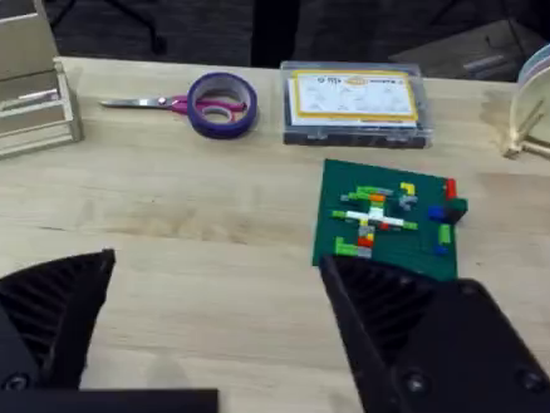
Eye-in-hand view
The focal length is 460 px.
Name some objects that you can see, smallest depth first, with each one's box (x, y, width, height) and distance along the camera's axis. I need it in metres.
1. toy brick: [438, 223, 13, 22], 0.527 m
2. green building block baseplate: [313, 159, 153, 121], 0.534 m
3. toy brick: [428, 206, 17, 16], 0.541 m
4. clear plastic case: [280, 62, 152, 86], 0.633 m
5. purple tape roll: [187, 73, 70, 66], 0.654 m
6. pink-handled scissors: [100, 95, 146, 26], 0.656 m

